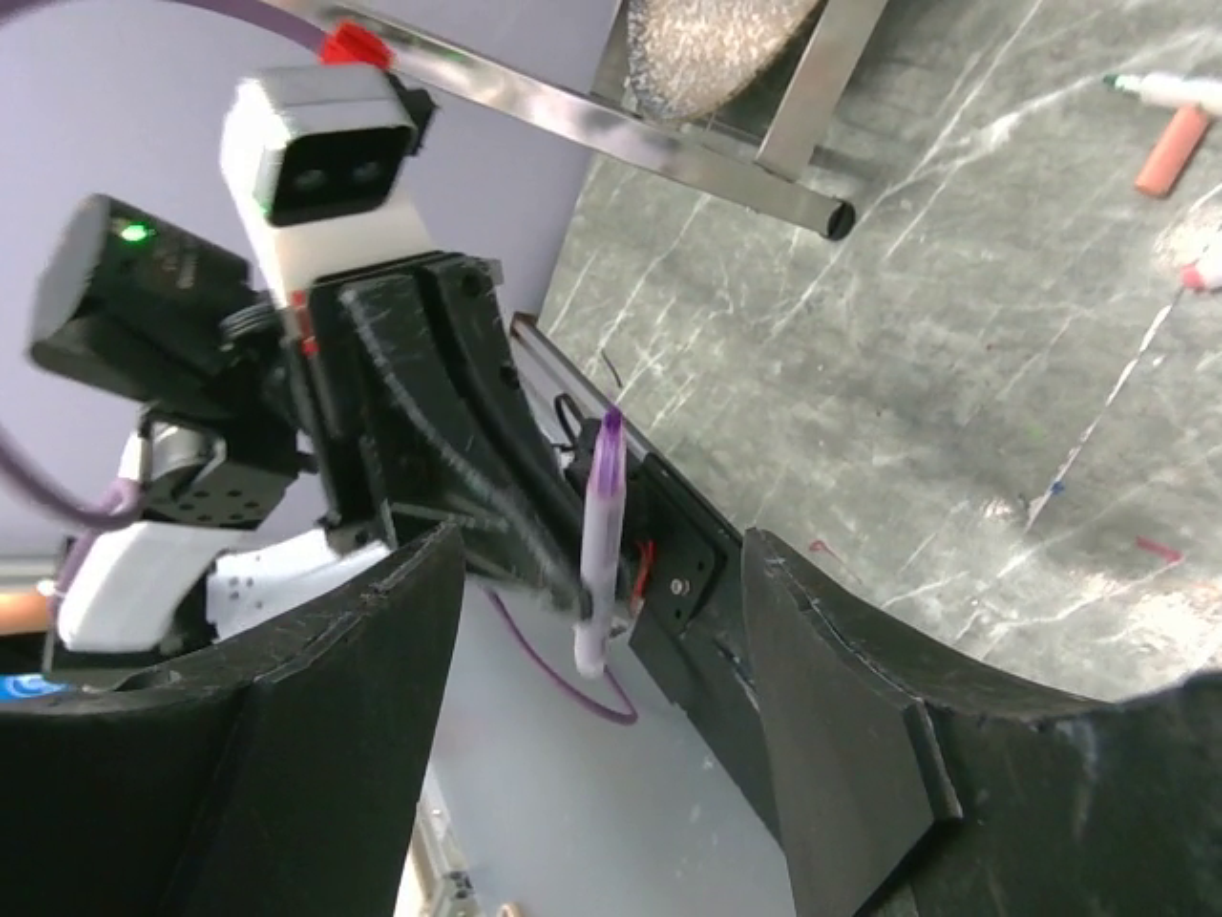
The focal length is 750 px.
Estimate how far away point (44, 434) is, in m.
0.645
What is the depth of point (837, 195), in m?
0.439
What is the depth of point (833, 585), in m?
0.111
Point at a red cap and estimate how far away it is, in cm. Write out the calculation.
Location: (350, 46)
Endpoints: (324, 41), (389, 48)
Apparent size = √((389 − 324)² + (48 − 41)²) = 65 px
Physical size ≈ 1.9 cm
Distance from the camera = focal length × physical size / apparent size = 750 × 1.9 / 65 = 21.9 cm
